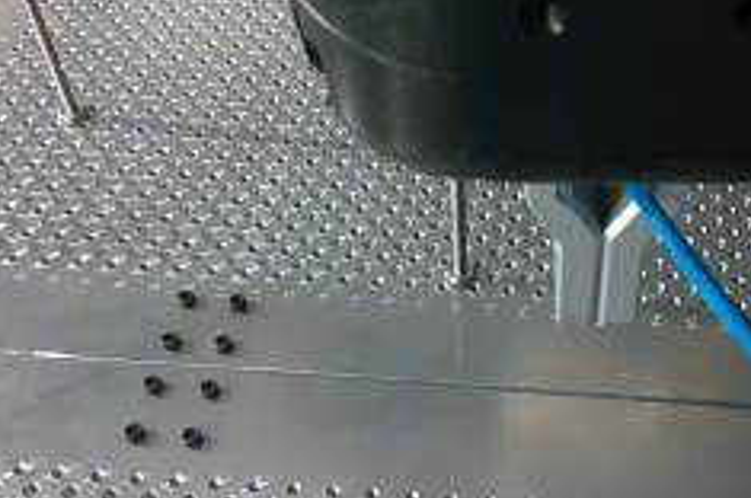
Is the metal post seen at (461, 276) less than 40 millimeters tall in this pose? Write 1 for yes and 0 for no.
0
